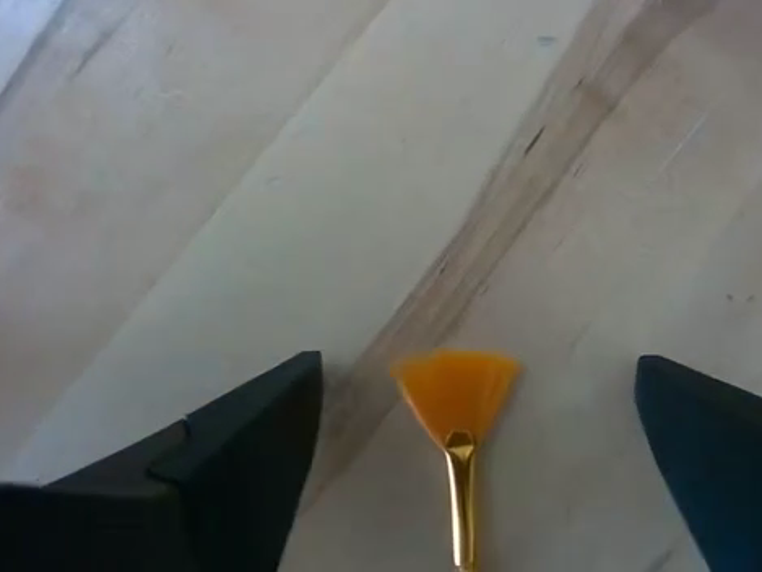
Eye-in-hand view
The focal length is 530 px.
Query: Tell me the gap between the fingertips and the brush at pixel column 455, row 390.
Result: 6 millimetres, roughly.
